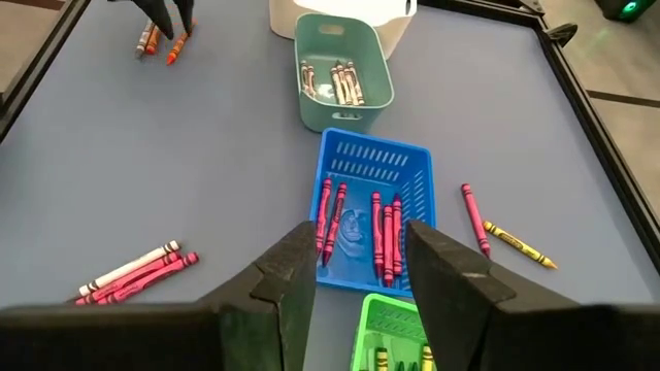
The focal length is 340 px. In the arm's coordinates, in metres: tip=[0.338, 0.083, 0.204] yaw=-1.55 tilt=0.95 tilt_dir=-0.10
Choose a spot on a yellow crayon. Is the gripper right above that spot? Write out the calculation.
Yellow crayon: at (500, 233)
Where the gripper would land: (299, 340)
Error right in the image ≈ 0.217 m
Error up in the image ≈ 0.115 m
Image right, in the arm's axes = (cos(yaw), sin(yaw)) = (cos(-1.55), sin(-1.55)) = (0.021, -1.000)
Image up, in the arm's axes = (-sin(yaw), cos(yaw)) = (1.000, 0.021)
Move = error right × image right + error up × image up = 0.217 × (0.021, -1.000) + 0.115 × (1.000, 0.021) = (0.120, -0.215) m
Goal = tip + move = (0.338, 0.083) + (0.120, -0.215) = (0.458, -0.132) m
Length of the move = √(0.120² + (-0.215)²) = 0.246 m
Lined up (within 0.02 m)? 0.246 ≥ 0.02, so no
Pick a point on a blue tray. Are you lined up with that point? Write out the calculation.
Blue tray: at (382, 165)
Where the gripper would land: (299, 340)
Error right in the image ≈ 0.077 m
Error up in the image ≈ 0.169 m
Image right, in the arm's axes = (cos(yaw), sin(yaw)) = (cos(-1.55), sin(-1.55)) = (0.021, -1.000)
Image up, in the arm's axes = (-sin(yaw), cos(yaw)) = (1.000, 0.021)
Move = error right × image right + error up × image up = 0.077 × (0.021, -1.000) + 0.169 × (1.000, 0.021) = (0.171, -0.073) m
Goal = tip + move = (0.338, 0.083) + (0.171, -0.073) = (0.509, 0.010) m
Length of the move = √(0.171² + (-0.073)²) = 0.186 m
Lined up (within 0.02 m)? 0.186 ≥ 0.02, so no
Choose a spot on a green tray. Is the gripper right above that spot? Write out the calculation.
Green tray: at (335, 39)
Where the gripper would land: (299, 340)
Error right in the image ≈ 0.025 m
Error up in the image ≈ 0.361 m
Image right, in the arm's axes = (cos(yaw), sin(yaw)) = (cos(-1.55), sin(-1.55)) = (0.021, -1.000)
Image up, in the arm's axes = (-sin(yaw), cos(yaw)) = (1.000, 0.021)
Move = error right × image right + error up × image up = 0.025 × (0.021, -1.000) + 0.361 × (1.000, 0.021) = (0.362, -0.017) m
Goal = tip + move = (0.338, 0.083) + (0.362, -0.017) = (0.700, 0.066) m
Length of the move = √(0.362² + (-0.017)²) = 0.362 m
Lined up (within 0.02 m)? 0.362 ≥ 0.02, so no
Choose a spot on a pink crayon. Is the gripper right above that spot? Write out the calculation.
Pink crayon: at (470, 202)
Where the gripper would land: (299, 340)
Error right in the image ≈ 0.188 m
Error up in the image ≈ 0.149 m
Image right, in the arm's axes = (cos(yaw), sin(yaw)) = (cos(-1.55), sin(-1.55)) = (0.021, -1.000)
Image up, in the arm's axes = (-sin(yaw), cos(yaw)) = (1.000, 0.021)
Move = error right × image right + error up × image up = 0.188 × (0.021, -1.000) + 0.149 × (1.000, 0.021) = (0.153, -0.185) m
Goal = tip + move = (0.338, 0.083) + (0.153, -0.185) = (0.491, -0.102) m
Length of the move = √(0.153² + (-0.185)²) = 0.240 m
Lined up (within 0.02 m)? 0.240 ≥ 0.02, so no
